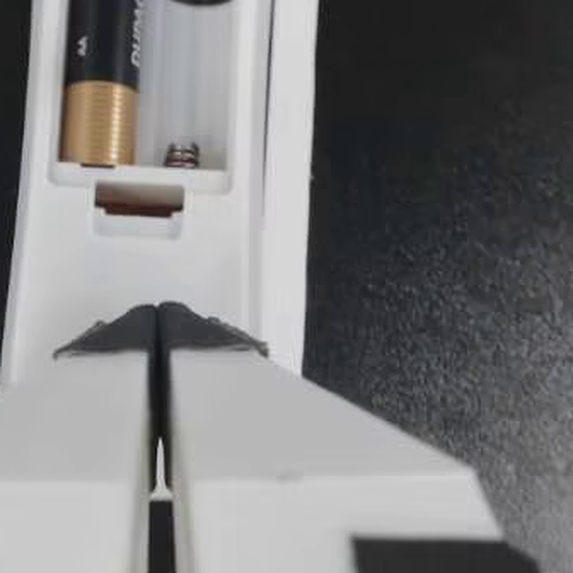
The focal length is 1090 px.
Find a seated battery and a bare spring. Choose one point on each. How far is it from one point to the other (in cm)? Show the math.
Seated battery: pixel (108, 45), depth ≈ 19.2 cm
Bare spring: pixel (181, 150), depth ≈ 19.5 cm
Gap in the image plane ≈ 2.2 cm
Depth gap = 19.5 - 19.2 = 0.3 cm
Total distance = √(gap in the image plane² + depth gap²) = √(2.2² + 0.3²) = 2.2 cm
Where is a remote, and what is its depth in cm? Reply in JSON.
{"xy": [290, 133], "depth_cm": 21.1}
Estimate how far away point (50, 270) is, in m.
0.19
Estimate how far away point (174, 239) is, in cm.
19.0
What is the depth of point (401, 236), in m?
0.22
